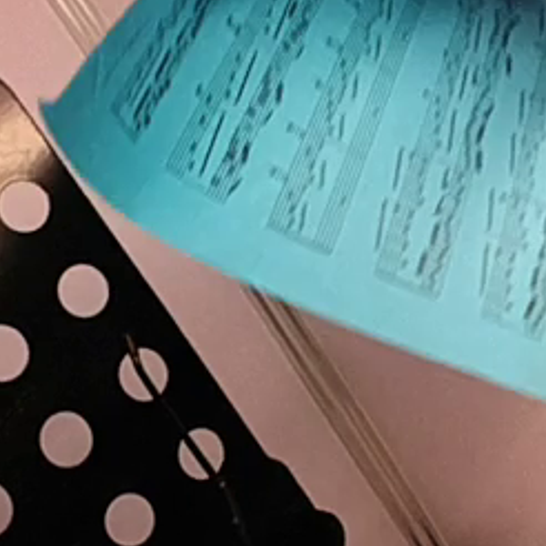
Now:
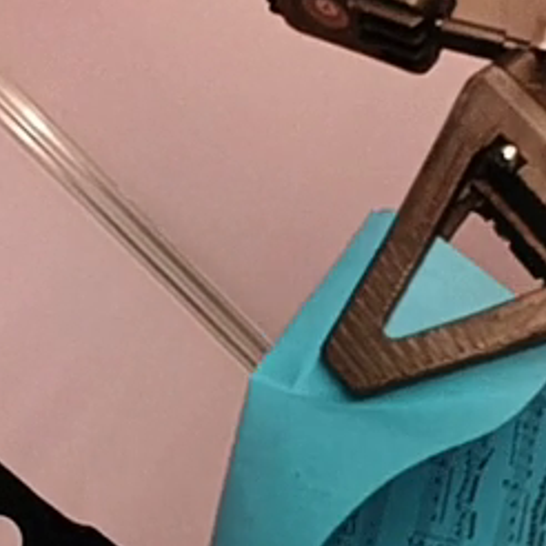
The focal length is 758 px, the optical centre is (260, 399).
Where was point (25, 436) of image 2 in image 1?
hidden
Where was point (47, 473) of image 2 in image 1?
hidden
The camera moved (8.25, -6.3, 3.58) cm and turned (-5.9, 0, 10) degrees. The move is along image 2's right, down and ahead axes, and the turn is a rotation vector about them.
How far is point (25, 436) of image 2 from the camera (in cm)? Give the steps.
Match in image 1: hidden, so can't triangulate
Depth: about 70.9 cm
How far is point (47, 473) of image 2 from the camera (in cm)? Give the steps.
Match in image 1: hidden, so can't triangulate
Depth: about 71.6 cm
